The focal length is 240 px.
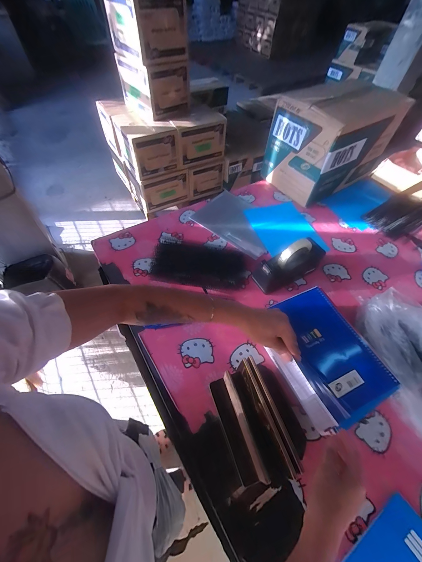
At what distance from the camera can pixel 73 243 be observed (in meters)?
2.05

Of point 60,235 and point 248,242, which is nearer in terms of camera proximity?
point 248,242

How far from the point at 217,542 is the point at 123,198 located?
2.59m

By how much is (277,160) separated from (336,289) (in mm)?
608

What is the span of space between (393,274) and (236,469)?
0.76 metres

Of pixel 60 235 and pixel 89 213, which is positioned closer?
pixel 60 235

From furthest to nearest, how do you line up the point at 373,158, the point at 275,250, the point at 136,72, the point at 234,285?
the point at 136,72, the point at 373,158, the point at 275,250, the point at 234,285

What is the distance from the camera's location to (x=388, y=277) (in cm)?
78.0

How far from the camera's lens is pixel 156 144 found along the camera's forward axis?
1744 mm

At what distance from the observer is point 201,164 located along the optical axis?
2078 mm

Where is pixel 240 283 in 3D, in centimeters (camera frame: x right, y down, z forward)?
(9.2, 0.7, 73.2)

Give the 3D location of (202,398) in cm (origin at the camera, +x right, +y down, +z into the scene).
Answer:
(-2.0, 27.2, 54.4)

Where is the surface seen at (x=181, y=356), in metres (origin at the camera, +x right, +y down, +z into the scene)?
(-0.075, 0.191, 0.594)

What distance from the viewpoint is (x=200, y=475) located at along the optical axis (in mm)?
470

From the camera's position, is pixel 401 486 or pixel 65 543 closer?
pixel 65 543

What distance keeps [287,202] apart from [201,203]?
0.36 m

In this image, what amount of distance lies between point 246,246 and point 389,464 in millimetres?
650

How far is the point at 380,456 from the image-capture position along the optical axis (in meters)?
0.49

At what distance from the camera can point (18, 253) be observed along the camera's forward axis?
1.50 meters

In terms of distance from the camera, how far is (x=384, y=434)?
514mm

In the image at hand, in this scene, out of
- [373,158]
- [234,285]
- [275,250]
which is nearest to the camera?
[234,285]

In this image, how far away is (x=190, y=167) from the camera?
2047mm

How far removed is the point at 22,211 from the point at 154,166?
949 millimetres
